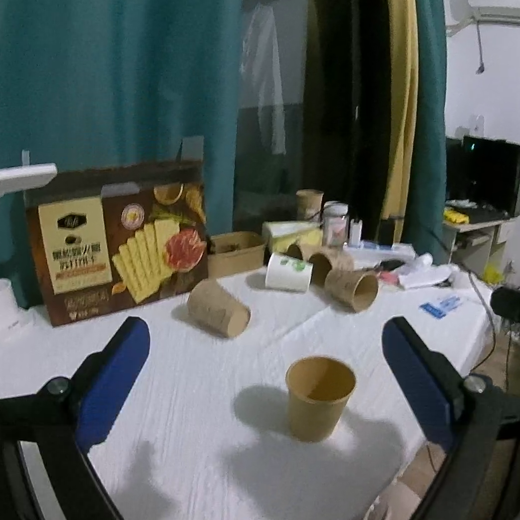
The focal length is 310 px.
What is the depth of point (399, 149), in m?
1.110
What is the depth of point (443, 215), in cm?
125.0
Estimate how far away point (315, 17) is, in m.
1.277
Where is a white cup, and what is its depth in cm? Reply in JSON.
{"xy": [288, 273], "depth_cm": 60.5}
